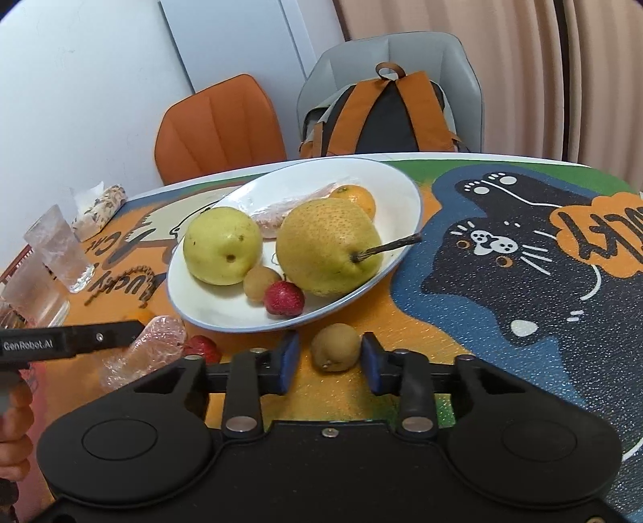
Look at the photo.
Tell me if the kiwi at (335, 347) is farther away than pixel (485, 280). nope
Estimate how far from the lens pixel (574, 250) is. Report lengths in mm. 173 mm
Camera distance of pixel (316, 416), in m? 0.146 m
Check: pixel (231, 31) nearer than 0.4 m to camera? nope
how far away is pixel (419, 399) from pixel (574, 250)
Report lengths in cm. 20.0 cm
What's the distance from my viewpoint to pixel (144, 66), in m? 0.764 m
